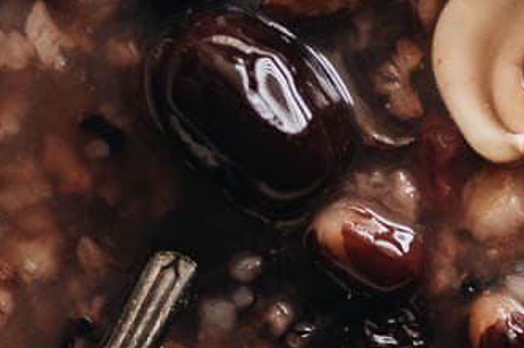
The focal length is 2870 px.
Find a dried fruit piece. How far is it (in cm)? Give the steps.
Pixel: (252, 108)
Edge pixels: (171, 34), (331, 182)
Apparent size = sqrt((331 - 171)**2 + (182 - 34)**2) = 218 px
Actual size ~ 2.4 cm
Distance from the camera = focal length * actual size / apparent size = 2870 * 2.4 / 218 = 31.6 cm
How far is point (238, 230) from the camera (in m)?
0.333
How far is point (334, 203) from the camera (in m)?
0.330
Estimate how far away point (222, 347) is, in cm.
33.4
